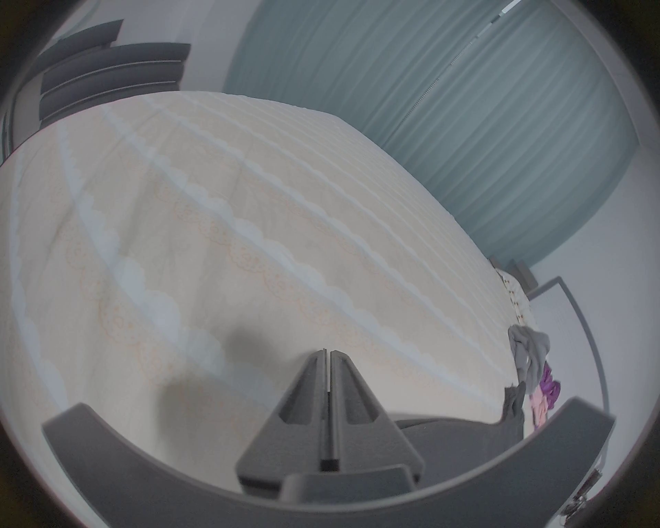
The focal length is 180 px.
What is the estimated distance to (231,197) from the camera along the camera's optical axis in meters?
0.130

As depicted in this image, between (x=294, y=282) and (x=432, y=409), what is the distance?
0.536 feet

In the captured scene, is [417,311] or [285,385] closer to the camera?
[285,385]

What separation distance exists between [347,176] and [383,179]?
0.177 metres

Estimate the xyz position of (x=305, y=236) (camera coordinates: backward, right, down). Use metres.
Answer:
(-0.150, -0.020, -0.023)

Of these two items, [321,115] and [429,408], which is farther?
[321,115]

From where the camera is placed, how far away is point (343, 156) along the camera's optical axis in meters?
0.349

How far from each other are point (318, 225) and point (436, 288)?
192 mm

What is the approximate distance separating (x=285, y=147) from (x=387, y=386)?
311 mm

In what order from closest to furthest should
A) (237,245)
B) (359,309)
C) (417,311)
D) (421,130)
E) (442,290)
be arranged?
(237,245) → (359,309) → (417,311) → (442,290) → (421,130)

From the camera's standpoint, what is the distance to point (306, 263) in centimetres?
13.5

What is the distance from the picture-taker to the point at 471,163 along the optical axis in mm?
940

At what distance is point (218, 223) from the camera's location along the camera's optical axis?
4.40 inches

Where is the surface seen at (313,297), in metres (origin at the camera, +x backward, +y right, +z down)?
(-0.122, -0.011, 0.023)

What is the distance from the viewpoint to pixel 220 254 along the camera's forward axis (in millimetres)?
101

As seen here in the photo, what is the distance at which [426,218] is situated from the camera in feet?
1.412

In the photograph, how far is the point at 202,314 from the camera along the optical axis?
7.9 centimetres

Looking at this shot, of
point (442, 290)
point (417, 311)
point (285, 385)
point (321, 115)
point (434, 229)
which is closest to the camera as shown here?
point (285, 385)

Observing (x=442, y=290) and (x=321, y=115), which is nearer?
(x=442, y=290)

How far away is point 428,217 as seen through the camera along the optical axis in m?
0.457

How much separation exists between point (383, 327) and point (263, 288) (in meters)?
0.100

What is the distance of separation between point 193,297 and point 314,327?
0.072 m

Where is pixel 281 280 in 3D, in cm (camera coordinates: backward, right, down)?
(-11.6, -3.1, 1.1)
